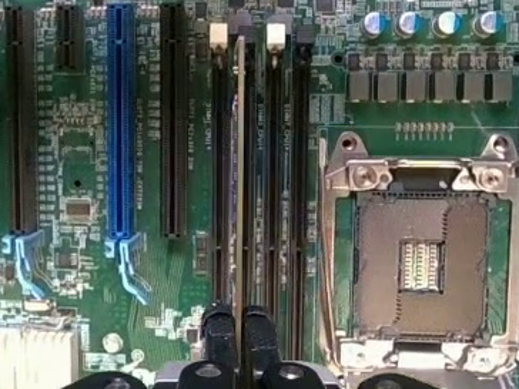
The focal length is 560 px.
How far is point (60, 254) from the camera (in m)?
0.229
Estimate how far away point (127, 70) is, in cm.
21.0
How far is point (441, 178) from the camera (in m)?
0.213
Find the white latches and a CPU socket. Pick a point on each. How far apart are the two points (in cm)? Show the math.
White latches: pixel (217, 36), depth ≈ 20.0 cm
CPU socket: pixel (424, 242), depth ≈ 21.5 cm
Gap across the image ≈ 11.1 cm
Depth gap = 21.5 - 20.0 = 1.5 cm
Distance = sqrt(gap across the image^2 + depth gap^2) = sqrt(11.1^2 + 1.5^2) = 11.2 cm
